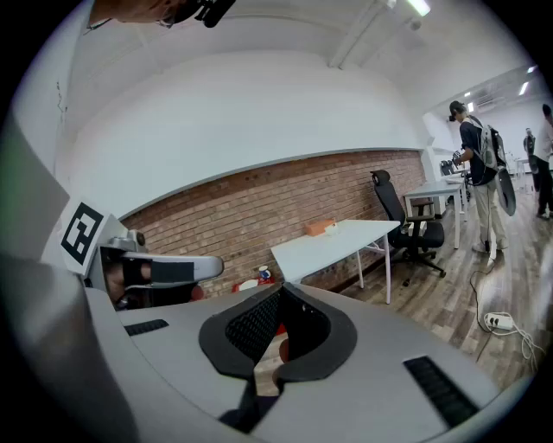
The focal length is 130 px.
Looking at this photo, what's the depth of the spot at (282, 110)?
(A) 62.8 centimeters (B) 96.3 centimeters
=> (B) 96.3 centimeters
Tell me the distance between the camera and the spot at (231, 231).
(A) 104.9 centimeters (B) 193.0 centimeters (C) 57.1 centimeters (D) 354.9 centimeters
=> (A) 104.9 centimeters
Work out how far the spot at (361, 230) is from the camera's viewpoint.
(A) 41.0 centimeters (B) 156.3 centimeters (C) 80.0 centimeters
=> (C) 80.0 centimeters
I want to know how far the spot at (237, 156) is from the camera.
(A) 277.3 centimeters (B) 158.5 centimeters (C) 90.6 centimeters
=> (C) 90.6 centimeters
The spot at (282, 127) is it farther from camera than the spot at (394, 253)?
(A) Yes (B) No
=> (B) No
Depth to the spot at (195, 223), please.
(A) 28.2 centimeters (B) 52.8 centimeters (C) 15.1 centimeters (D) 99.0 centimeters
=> (D) 99.0 centimeters
